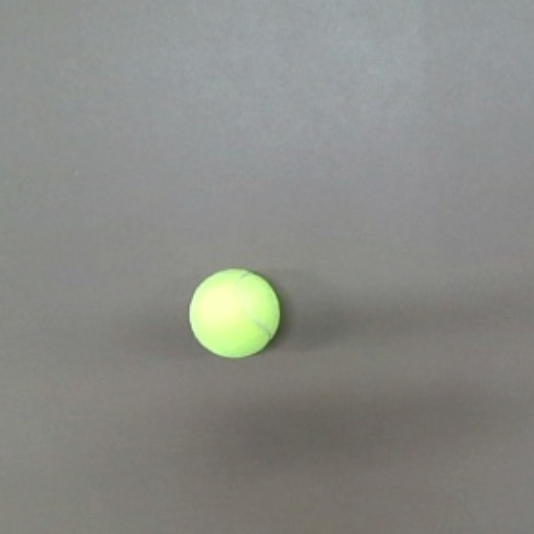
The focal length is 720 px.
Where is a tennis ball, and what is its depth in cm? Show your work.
Pixel: (234, 315)
Endpoints: (188, 313), (280, 313)
Span in the image = 280 - 188 = 92 px
Real span ≈ 6.6 cm
Depth = focal length * real span / span in the image = 720 * 6.6 / 92 = 51.7 cm
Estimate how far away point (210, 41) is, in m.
0.510
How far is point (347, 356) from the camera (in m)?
0.555
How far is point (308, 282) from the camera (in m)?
0.545
